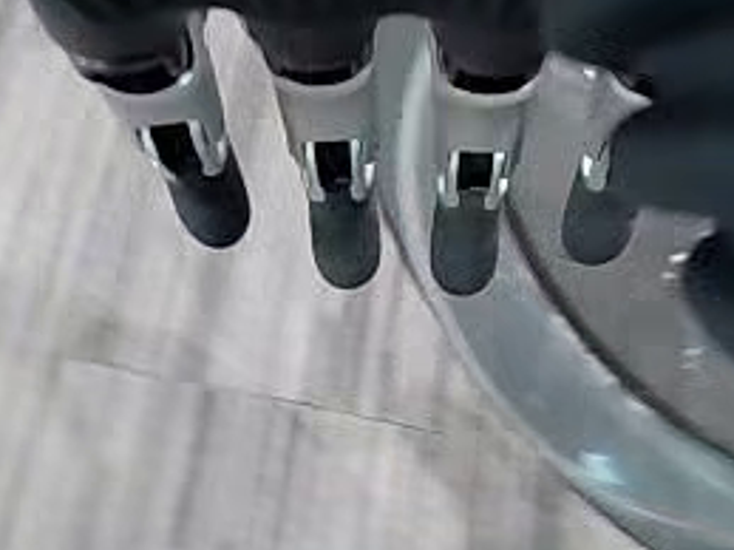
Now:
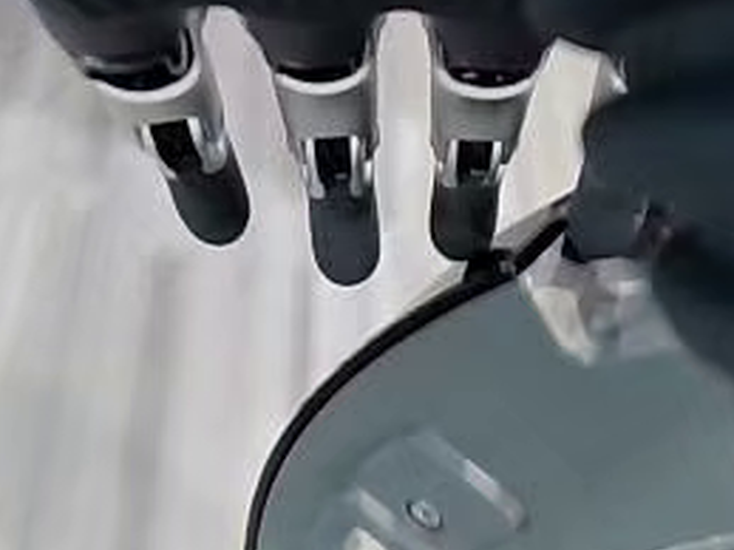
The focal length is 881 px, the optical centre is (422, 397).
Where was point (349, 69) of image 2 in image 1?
on the gripper
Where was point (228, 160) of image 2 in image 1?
on the gripper
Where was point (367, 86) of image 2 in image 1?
on the gripper
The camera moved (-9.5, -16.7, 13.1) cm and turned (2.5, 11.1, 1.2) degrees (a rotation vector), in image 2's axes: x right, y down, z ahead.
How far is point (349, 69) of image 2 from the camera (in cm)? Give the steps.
In image 1: it moves with the camera, so can't triangulate
Depth by eye ≈ 13.0 cm
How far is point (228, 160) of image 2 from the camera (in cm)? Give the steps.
In image 1: it moves with the camera, so can't triangulate
Depth by eye ≈ 16.1 cm
